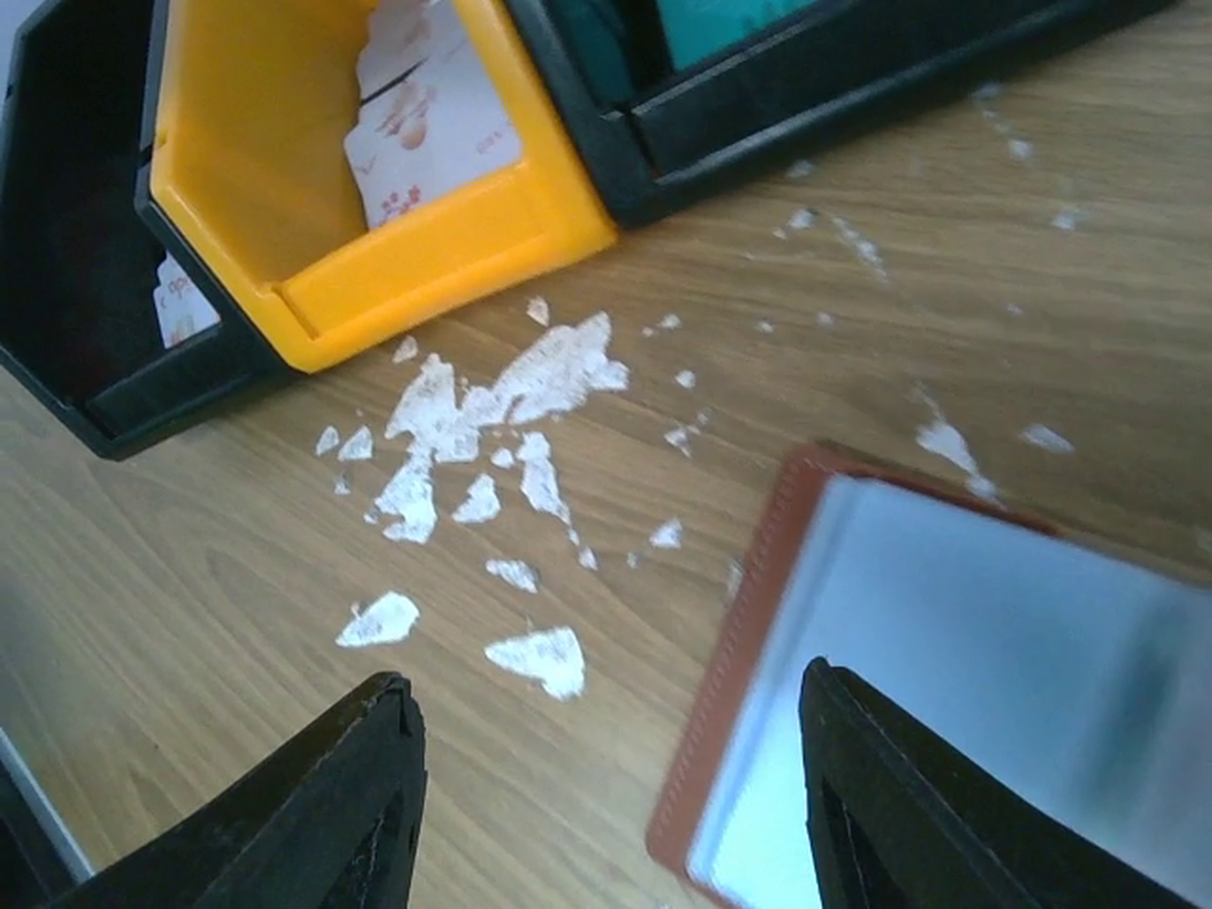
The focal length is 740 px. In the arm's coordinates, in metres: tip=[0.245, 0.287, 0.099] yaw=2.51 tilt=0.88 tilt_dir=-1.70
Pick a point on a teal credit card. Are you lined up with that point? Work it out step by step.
Teal credit card: pixel (705, 36)
Spot straight below the gripper: (796, 695)
Error right in the picture: about -0.008 m
Error up in the picture: about 0.173 m
Picture right, in the arm's axes = (cos(yaw), sin(yaw)) = (cos(2.51), sin(2.51)) = (-0.807, 0.590)
Picture up, in the arm's axes = (-sin(yaw), cos(yaw)) = (-0.590, -0.807)
Move = error right * picture right + error up * picture up = -0.008 * (-0.807, 0.590) + 0.173 * (-0.590, -0.807) = (-0.096, -0.144) m
Goal = tip + move = (0.245, 0.287) + (-0.096, -0.144) = (0.149, 0.143) m
Distance to move = sqrt((-0.096)^2 + (-0.144)^2) = 0.173 m
Lined up (within 0.02 m)? 0.173 >= 0.02, so no
